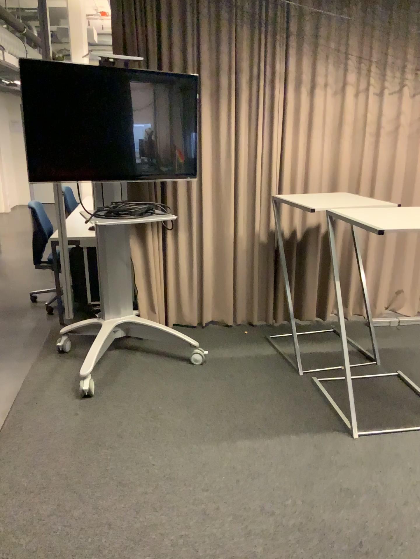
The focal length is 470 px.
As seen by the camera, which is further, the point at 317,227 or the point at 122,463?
the point at 317,227

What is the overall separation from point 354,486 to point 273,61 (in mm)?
2717

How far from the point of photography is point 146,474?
2.14 m

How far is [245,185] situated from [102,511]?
2.41m

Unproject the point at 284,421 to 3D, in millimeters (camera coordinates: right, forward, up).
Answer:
(410, 2535, -808)

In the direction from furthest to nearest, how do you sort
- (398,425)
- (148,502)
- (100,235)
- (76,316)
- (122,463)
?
(76,316), (100,235), (398,425), (122,463), (148,502)

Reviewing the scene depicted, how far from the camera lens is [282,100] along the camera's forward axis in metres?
3.32

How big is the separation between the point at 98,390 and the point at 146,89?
1862mm

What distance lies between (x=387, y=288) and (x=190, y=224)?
5.63ft

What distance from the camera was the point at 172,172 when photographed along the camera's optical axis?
3.07 metres

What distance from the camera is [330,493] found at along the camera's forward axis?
79.8 inches

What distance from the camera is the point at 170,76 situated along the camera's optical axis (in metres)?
2.91

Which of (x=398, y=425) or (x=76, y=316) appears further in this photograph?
(x=76, y=316)

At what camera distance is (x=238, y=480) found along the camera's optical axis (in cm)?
210

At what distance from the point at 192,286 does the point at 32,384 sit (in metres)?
1.38

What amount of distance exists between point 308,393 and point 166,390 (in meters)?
0.86

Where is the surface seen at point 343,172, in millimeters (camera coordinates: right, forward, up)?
(1025, 3551, 771)

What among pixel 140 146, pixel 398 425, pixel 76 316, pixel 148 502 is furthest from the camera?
pixel 76 316

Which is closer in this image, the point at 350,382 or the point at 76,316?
the point at 350,382

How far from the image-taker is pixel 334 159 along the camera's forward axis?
11.5 feet

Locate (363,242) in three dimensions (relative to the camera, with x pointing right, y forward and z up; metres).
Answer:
(1.23, 3.72, 0.25)

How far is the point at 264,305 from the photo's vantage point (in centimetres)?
384

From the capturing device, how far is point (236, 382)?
2.95m
